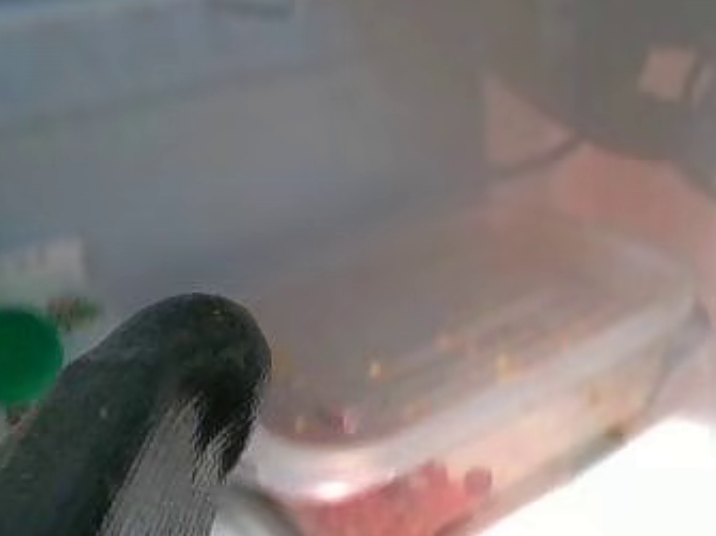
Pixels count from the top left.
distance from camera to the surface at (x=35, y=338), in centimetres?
26.2 cm or so.
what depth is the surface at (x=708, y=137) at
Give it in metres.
Maybe 0.372 m.
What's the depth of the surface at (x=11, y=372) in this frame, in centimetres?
Maybe 25.7 cm.
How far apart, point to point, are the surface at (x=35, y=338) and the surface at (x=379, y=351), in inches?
My estimate is 4.2 in.
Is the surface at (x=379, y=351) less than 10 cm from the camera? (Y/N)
N
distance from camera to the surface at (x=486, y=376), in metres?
It's 0.274 m away.
